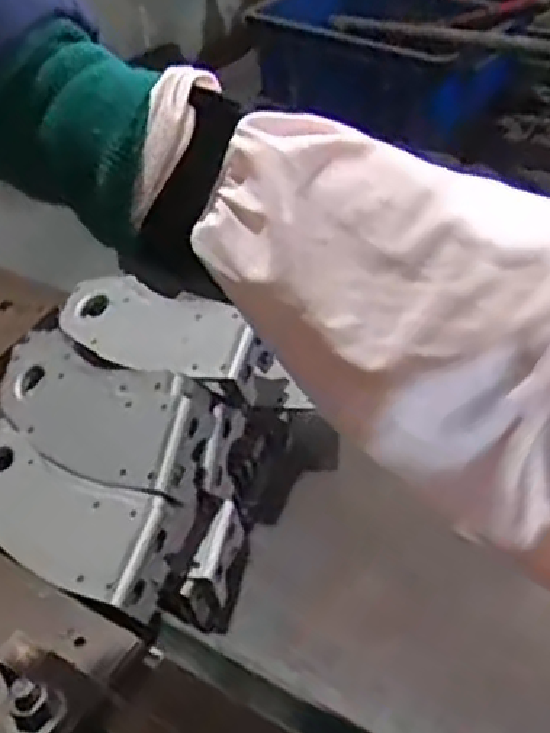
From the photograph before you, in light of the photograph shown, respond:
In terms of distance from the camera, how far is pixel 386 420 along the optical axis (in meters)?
0.29

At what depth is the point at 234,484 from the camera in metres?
0.63

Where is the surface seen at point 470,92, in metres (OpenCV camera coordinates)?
(0.224, -0.313, 1.018)

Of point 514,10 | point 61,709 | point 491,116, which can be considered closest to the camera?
point 61,709

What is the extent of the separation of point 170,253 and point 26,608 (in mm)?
306

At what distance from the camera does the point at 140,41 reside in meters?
1.66

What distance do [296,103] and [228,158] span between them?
0.95 metres

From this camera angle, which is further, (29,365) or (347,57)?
(347,57)

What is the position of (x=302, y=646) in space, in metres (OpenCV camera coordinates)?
(0.017, 0.176, 0.571)

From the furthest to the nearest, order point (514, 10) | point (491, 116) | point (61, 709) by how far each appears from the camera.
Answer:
1. point (514, 10)
2. point (491, 116)
3. point (61, 709)

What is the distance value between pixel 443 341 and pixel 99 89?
0.429ft

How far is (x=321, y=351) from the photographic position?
0.908ft

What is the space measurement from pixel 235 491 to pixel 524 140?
60.0cm

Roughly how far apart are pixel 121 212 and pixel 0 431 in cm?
38.4

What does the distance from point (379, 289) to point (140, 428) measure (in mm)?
324

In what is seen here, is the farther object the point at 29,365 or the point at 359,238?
the point at 29,365

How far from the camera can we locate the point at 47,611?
51.7cm

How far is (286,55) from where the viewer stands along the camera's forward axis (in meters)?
1.14

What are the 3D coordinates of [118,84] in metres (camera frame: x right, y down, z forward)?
(-0.049, -0.087, 0.274)

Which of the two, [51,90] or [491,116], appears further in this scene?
[491,116]

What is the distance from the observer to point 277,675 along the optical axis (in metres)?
0.56

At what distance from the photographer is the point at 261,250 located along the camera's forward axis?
27.1 cm

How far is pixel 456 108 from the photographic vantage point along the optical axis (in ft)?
3.42
